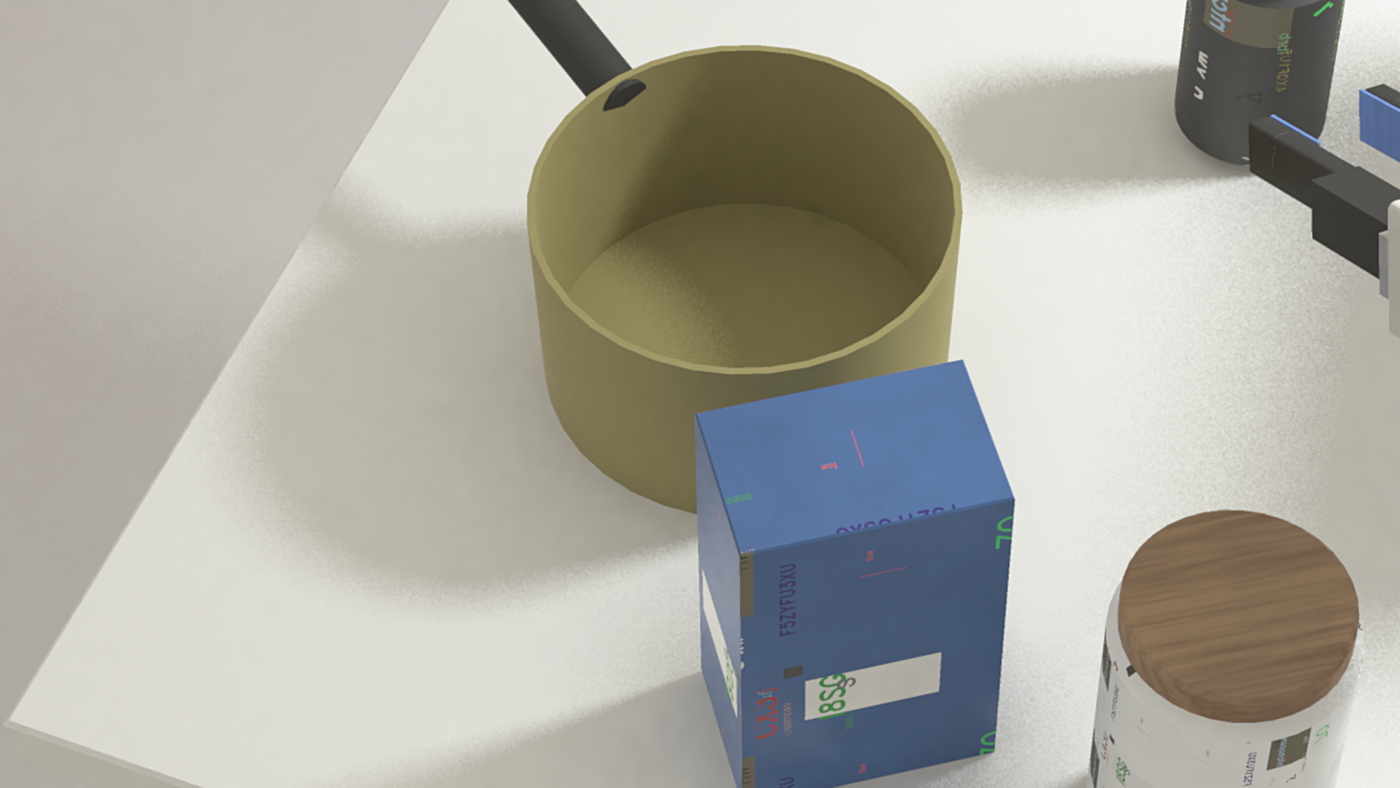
In terms of distance from the camera, does the pot at column 727, row 240 exceed the box at column 853, row 578? Reply YES or NO.
=> YES.
From the camera, how far is the jar at column 1227, row 659, in feet? No need to be exact.
=> 4 ft.
Can you tell how far the spot at column 882, row 532 is from the camera, in feet? No need to be exact.
=> 4 ft.
Which object lies further away from the lens, the spot at column 942, row 460 or the spot at column 821, row 308?
=> The spot at column 821, row 308.
Distance from camera: which is greater, the spot at column 725, row 85 or the spot at column 14, row 545?
=> The spot at column 14, row 545.
Looking at this photo, what's the depth of the spot at column 613, row 512, in feet? No need to be exact.
=> 5 ft.
Estimate the real-world distance between the spot at column 725, row 85 and the spot at column 14, row 545. Answer in feet. No need to be exact.
=> 3 ft.
